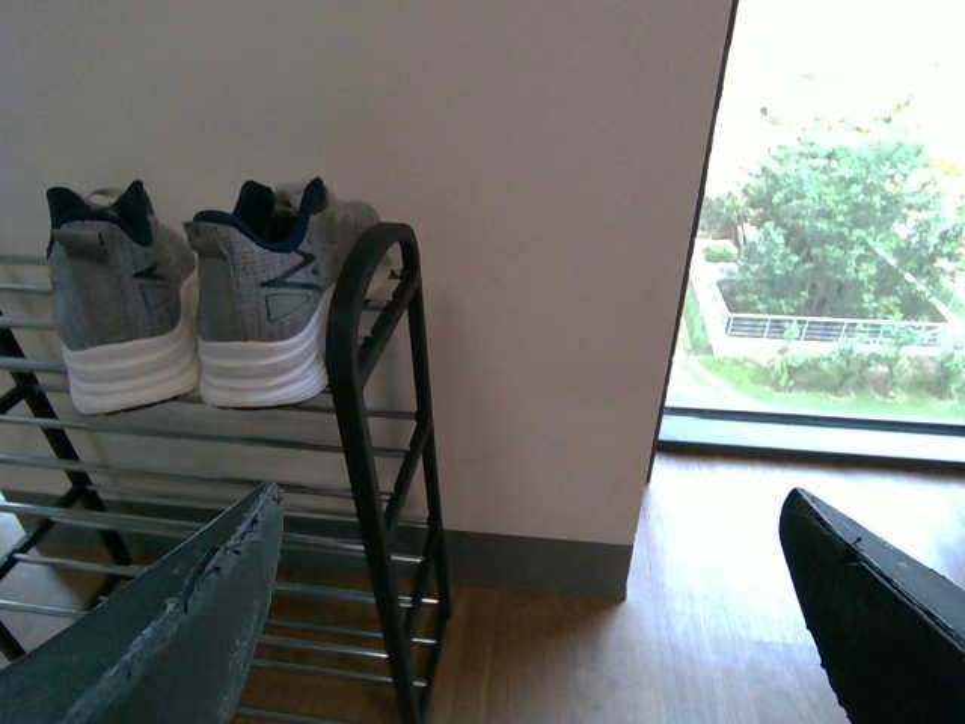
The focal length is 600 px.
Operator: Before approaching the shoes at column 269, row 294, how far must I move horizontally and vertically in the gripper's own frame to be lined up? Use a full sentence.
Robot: Aligning the claw with the shoes at column 269, row 294 in the gripper's own frame takes 5.3 inches to the left and 2.7 inches down.
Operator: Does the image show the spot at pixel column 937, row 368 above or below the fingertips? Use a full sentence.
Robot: The spot at pixel column 937, row 368 appears above the fingertips in the image.
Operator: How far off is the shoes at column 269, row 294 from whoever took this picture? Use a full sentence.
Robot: The image puts the shoes at column 269, row 294 at a depth of 13.8 inches.
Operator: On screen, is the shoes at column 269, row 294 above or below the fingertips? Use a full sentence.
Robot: The shoes at column 269, row 294 appears above the fingertips in the photo.
